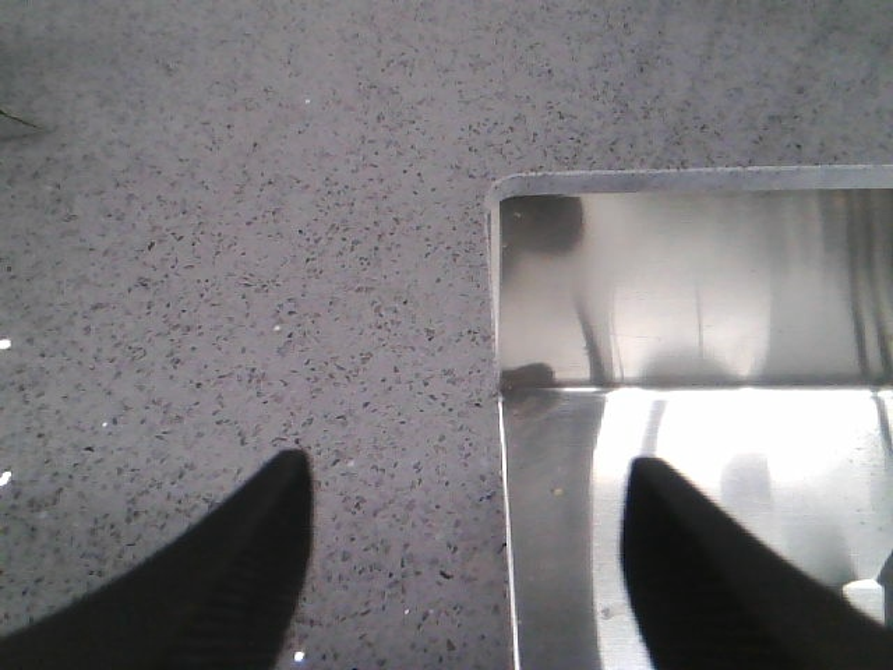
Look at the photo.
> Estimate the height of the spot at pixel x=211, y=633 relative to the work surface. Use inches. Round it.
6
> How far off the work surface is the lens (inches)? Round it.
9
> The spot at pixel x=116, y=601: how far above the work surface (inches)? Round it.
6
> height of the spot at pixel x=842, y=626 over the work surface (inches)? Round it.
6
